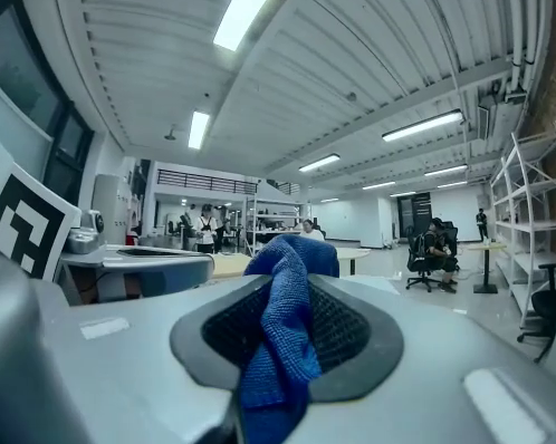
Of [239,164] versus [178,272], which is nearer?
[178,272]

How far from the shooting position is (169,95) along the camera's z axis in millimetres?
1661

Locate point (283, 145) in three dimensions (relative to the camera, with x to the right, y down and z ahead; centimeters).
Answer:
(8.8, -158.5, 325.0)

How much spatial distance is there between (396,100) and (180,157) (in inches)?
174.34

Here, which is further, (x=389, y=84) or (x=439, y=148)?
(x=439, y=148)

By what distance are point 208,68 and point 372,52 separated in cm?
174.8

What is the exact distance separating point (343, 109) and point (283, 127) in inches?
41.41

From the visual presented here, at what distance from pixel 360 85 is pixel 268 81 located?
3.680 ft

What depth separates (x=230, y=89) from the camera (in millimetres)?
1475

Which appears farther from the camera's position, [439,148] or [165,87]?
[439,148]

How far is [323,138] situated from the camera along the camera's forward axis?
281.1cm

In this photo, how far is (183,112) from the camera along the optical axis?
2066 mm

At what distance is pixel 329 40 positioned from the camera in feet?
3.075

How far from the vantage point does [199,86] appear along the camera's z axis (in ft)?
5.146

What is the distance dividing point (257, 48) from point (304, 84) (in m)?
0.802

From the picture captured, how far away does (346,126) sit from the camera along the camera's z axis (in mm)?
2336

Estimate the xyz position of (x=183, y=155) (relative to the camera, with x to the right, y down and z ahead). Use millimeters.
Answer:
(-2292, -1509, 3567)

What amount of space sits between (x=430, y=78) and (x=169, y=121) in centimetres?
386.7

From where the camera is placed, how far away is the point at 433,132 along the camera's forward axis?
6.913ft

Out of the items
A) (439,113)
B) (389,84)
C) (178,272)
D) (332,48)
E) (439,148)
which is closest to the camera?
(178,272)

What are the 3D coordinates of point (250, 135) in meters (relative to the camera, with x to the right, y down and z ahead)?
(-0.536, -1.592, 2.851)

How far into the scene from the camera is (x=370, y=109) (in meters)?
1.889

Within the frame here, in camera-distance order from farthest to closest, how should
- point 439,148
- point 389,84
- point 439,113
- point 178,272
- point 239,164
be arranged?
1. point 239,164
2. point 439,148
3. point 439,113
4. point 389,84
5. point 178,272
